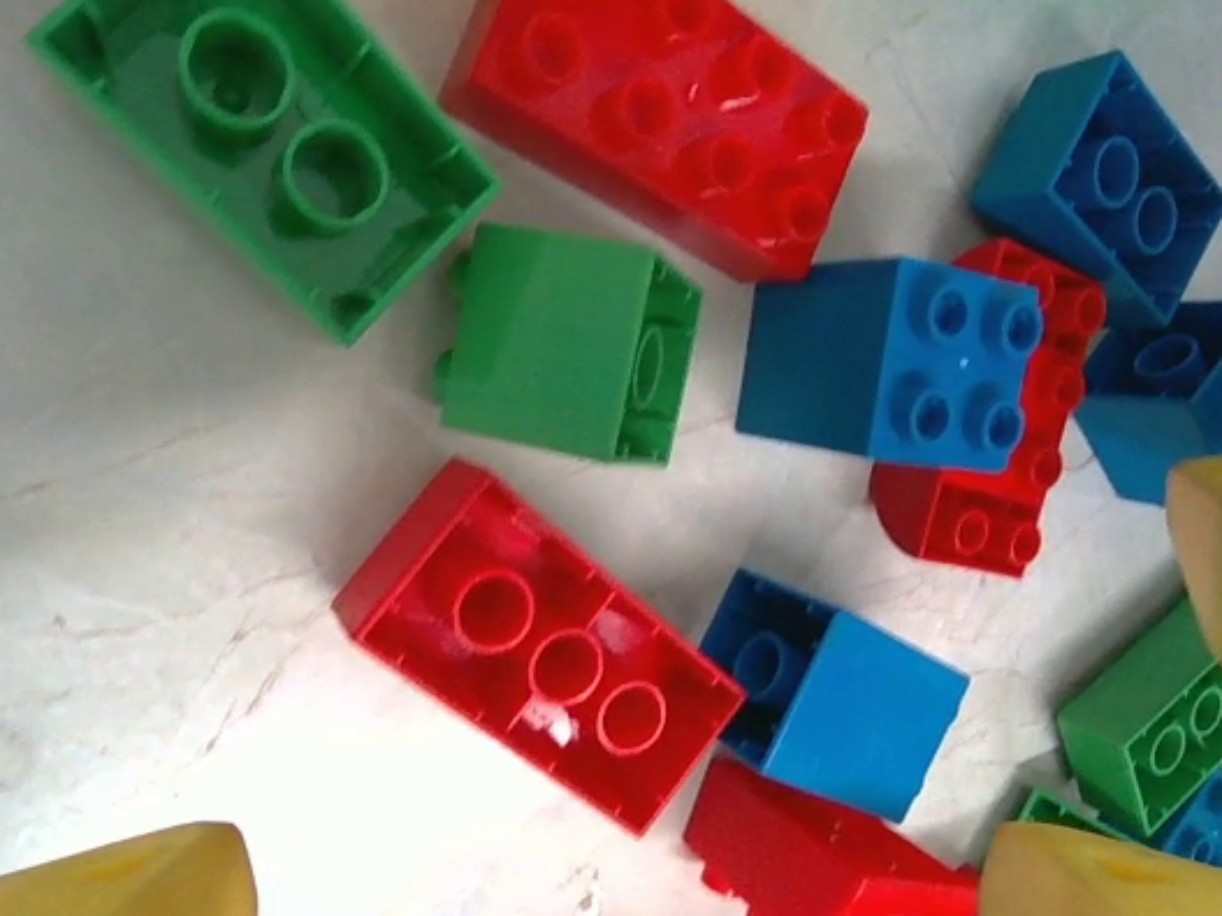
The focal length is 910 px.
the red brick at 546,641 breadth	3.1 centimetres
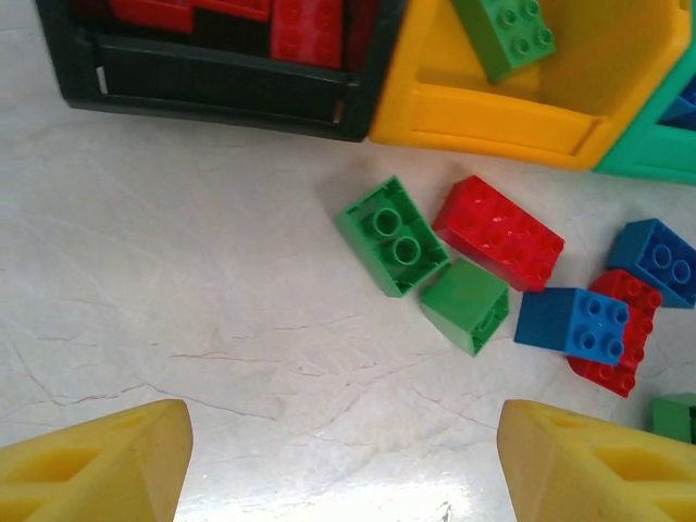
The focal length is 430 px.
the blue brick at 574,324 breadth	3.3 centimetres
